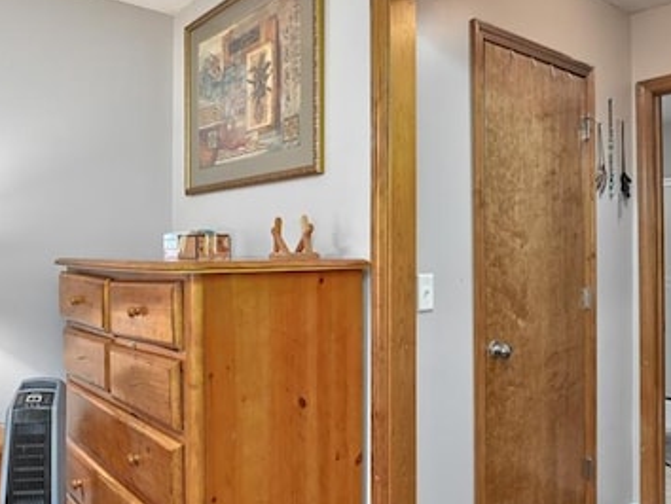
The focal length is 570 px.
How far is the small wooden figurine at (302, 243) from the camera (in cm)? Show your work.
Edges: (270, 231), (314, 231)
Real span ≈ 13.7 cm
Span in the image = 314 − 270 = 44 px
Depth = focal length × real span ÷ span in the image = 570 × 13.7 ÷ 44 = 177.5 cm
